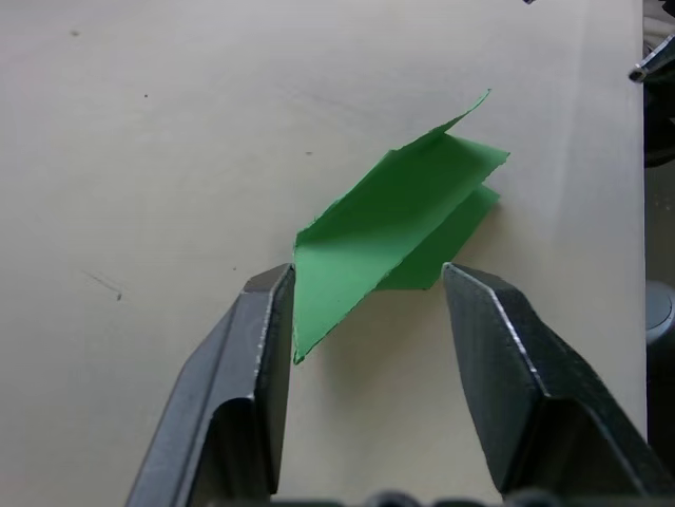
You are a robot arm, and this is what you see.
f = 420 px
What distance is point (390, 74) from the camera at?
about 27 cm
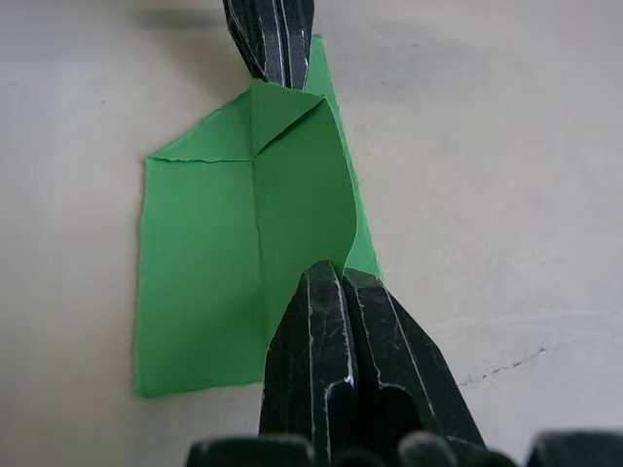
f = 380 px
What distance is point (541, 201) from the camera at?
about 15 cm
